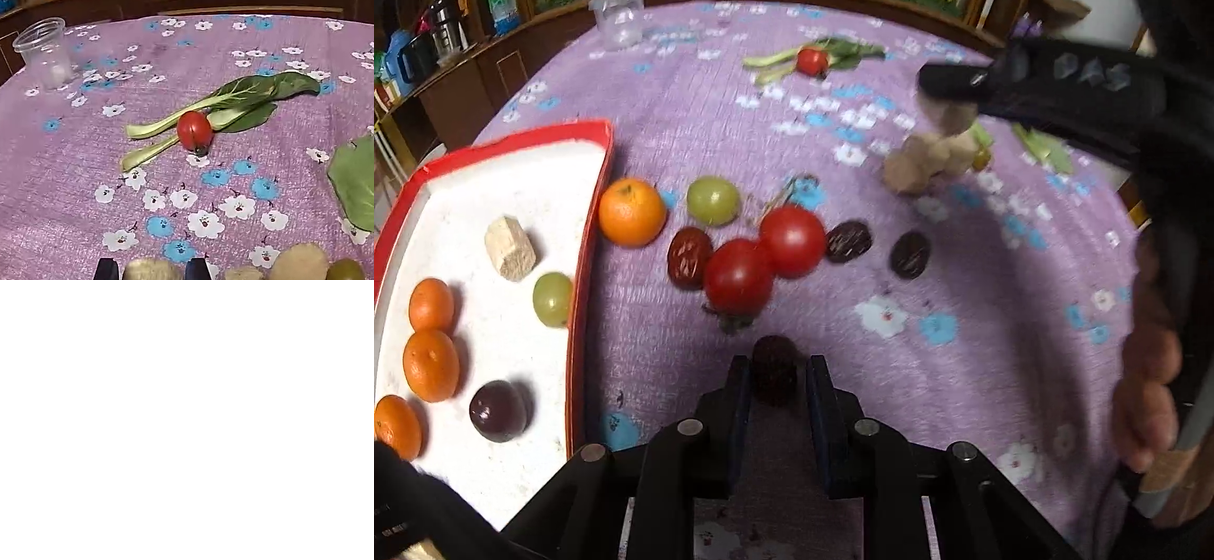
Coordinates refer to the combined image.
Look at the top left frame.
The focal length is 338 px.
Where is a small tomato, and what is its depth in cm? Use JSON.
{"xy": [194, 130], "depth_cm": 27.8}
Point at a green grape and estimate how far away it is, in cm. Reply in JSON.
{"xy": [344, 279], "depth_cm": 16.2}
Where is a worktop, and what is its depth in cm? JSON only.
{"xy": [42, 189], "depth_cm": 29.9}
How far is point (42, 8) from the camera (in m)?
1.21
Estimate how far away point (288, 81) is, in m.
0.31
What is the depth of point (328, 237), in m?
0.20
